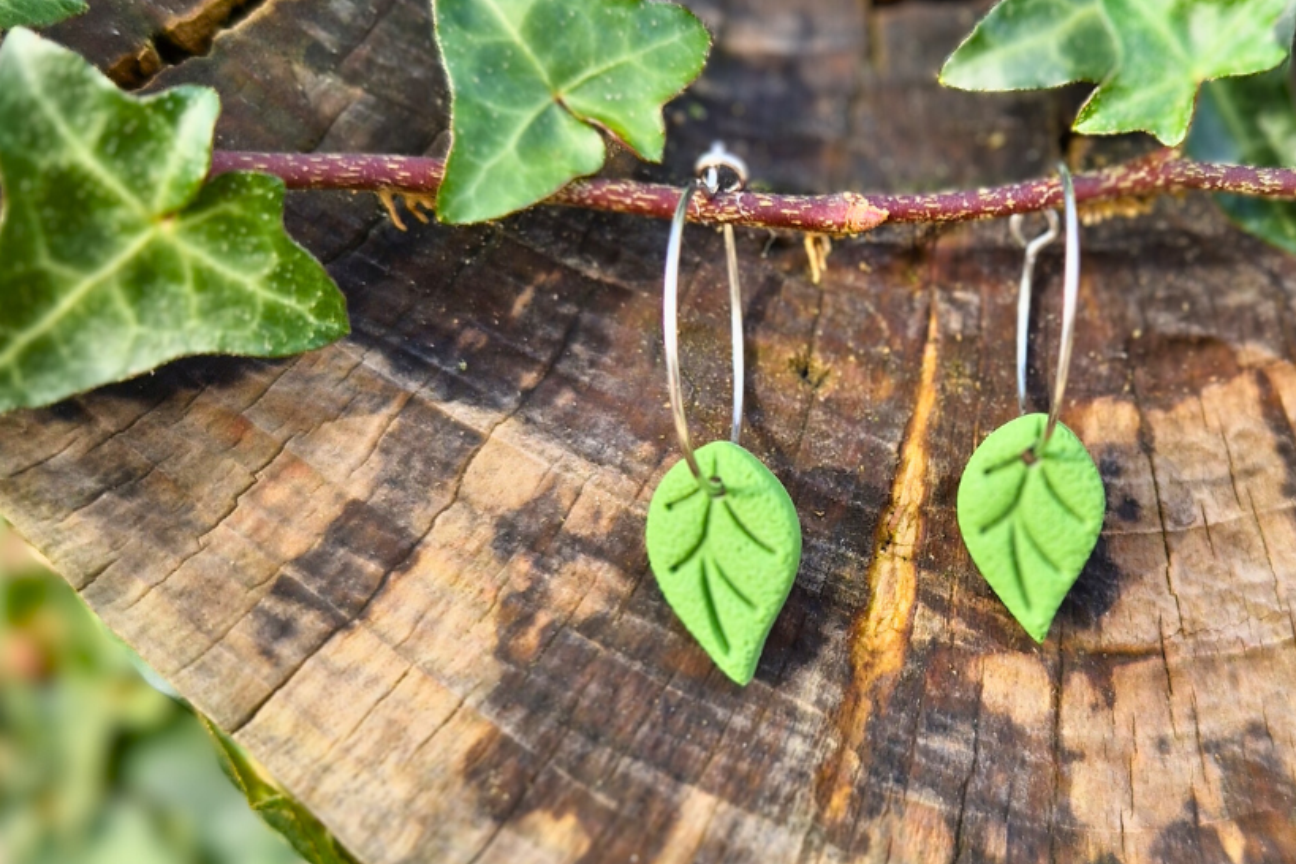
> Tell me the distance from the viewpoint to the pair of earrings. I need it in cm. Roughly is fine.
13
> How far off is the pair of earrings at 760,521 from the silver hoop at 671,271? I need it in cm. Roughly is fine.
2
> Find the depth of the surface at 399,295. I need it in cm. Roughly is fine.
13
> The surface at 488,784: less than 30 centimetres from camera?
Yes.
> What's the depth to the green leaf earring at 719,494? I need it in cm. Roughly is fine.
13
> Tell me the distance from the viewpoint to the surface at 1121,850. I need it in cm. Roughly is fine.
12
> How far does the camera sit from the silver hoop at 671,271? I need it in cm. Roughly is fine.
13
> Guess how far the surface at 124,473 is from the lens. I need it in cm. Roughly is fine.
12
